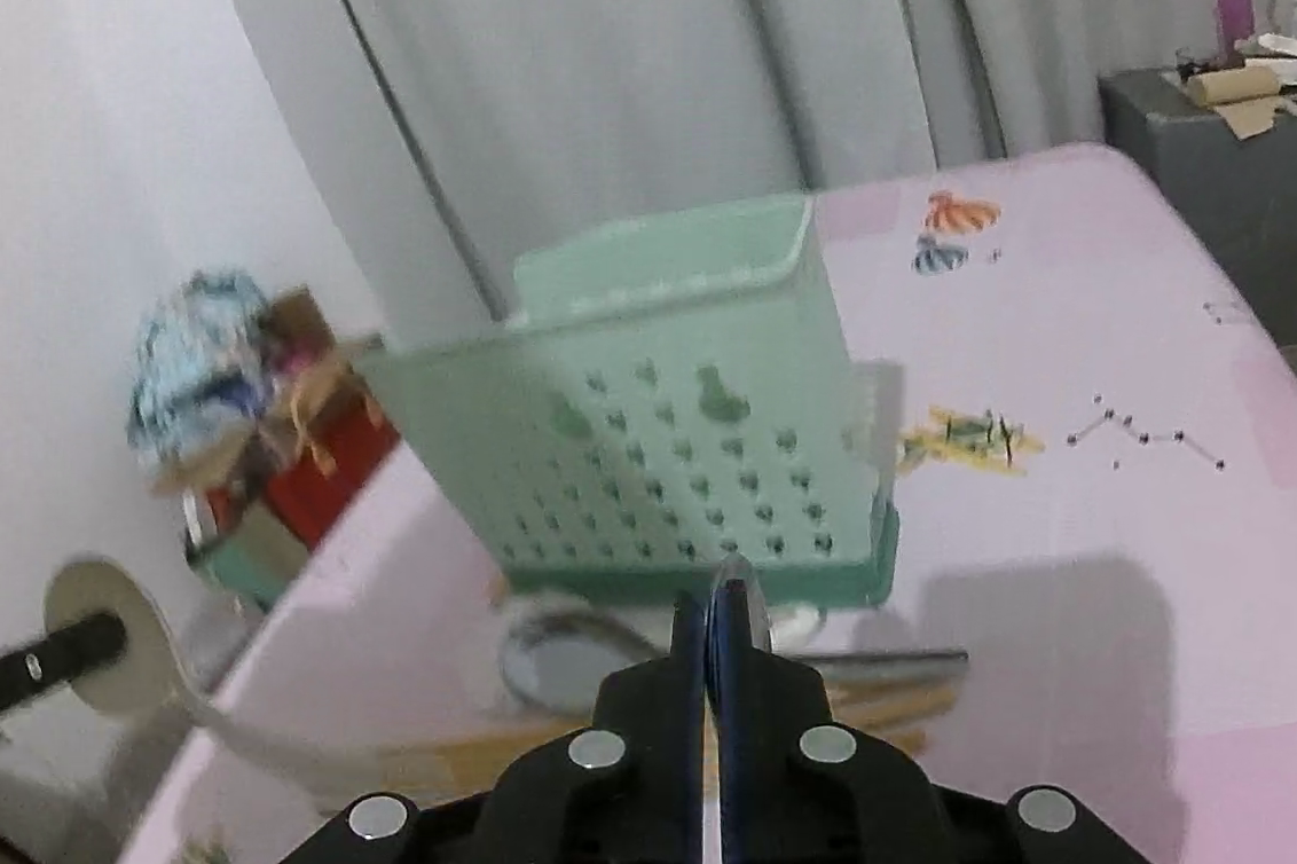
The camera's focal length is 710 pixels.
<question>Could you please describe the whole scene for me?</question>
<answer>A black gripper reaches over a pale pink table where a mint green basket with holes stands, with utensils lying in front of it. Behind the table are grey hanging folds or panels and a dark grey piece of furniture, and a box full of assorted items sits to the left.</answer>
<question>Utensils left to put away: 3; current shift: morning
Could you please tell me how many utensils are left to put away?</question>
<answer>There are 3 utensils left to put away.</answer>
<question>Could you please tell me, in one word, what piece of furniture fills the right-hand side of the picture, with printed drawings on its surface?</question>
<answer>Table</answer>
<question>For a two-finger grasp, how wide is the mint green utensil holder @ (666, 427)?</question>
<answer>15.6 cm.</answer>
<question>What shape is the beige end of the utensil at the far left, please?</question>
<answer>Round and flat-looking</answer>
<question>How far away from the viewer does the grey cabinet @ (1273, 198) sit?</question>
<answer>72.3 cm.</answer>
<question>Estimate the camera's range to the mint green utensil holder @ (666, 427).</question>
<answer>23.0 cm.</answer>
